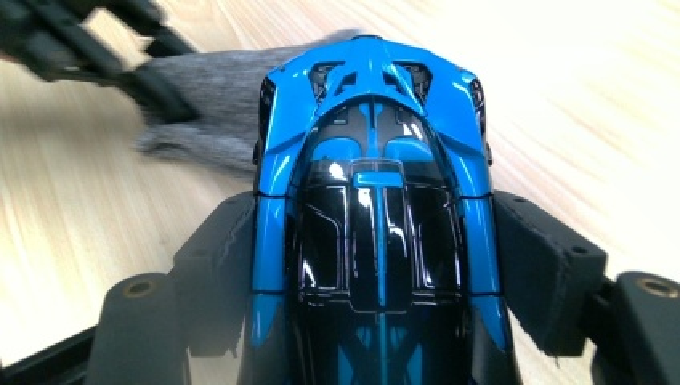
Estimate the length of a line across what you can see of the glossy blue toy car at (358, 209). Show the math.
True size ≈ 5.4 cm
Edges: (257, 209), (491, 209)
Size in pixels = 491 − 257 = 234 px
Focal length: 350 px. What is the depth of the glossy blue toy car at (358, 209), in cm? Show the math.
Depth = focal length × true size ÷ size in pixels = 350 × 5.4 ÷ 234 = 8.1 cm
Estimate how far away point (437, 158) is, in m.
0.08
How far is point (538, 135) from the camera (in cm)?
22.1
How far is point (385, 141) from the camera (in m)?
0.09
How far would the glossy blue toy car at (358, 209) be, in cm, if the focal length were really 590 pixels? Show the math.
Depth = focal length × true size ÷ size in pixels = 590 × 5.4 ÷ 234 = 13.6 cm
